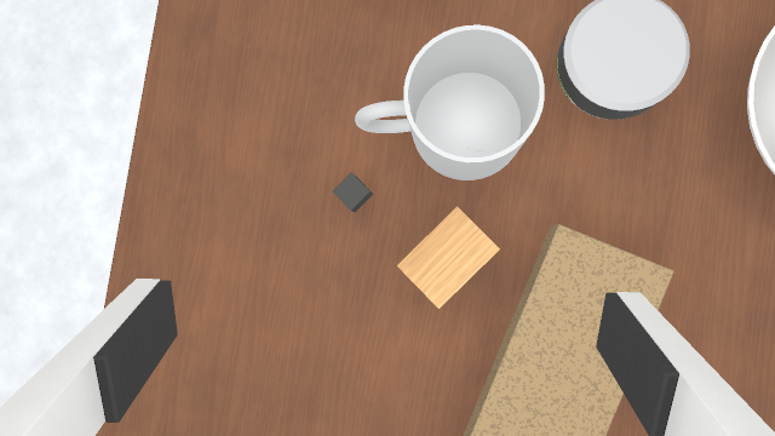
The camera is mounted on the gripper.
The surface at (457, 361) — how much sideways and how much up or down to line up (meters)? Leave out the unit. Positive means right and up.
0.05, -0.19
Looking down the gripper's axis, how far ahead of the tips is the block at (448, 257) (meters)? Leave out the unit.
0.26
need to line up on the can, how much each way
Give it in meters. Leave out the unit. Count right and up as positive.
0.16, 0.03
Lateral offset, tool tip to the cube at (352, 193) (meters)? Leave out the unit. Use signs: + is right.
-0.03
